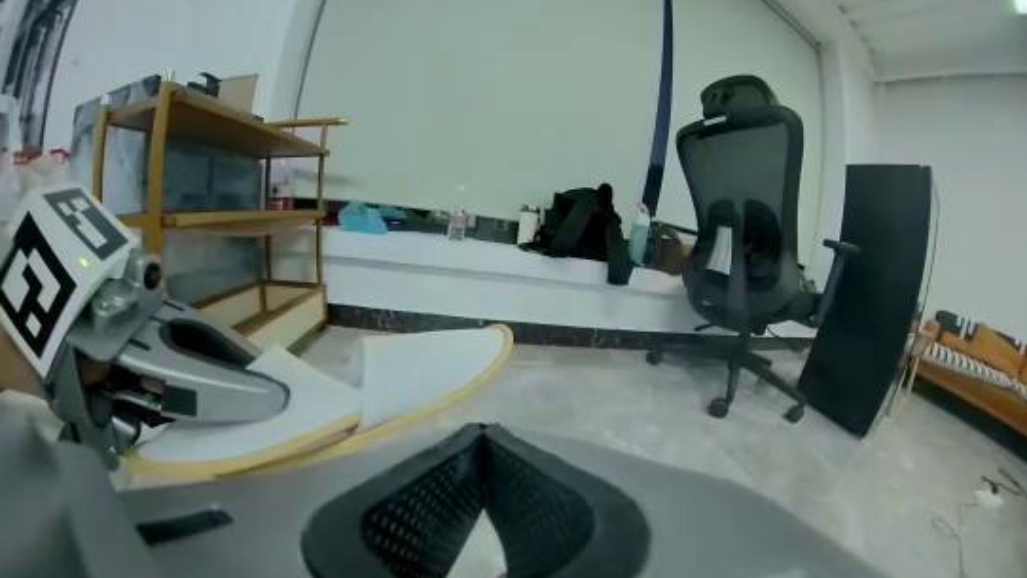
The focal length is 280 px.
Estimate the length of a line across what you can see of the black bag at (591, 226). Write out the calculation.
Actual size ≈ 35.4 cm
Edges: (550, 208), (626, 241)
Size in the image = √((626 - 550)² + (241 - 208)²) = 83 px
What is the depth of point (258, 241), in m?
0.953
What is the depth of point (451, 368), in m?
0.211
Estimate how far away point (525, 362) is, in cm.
104.6
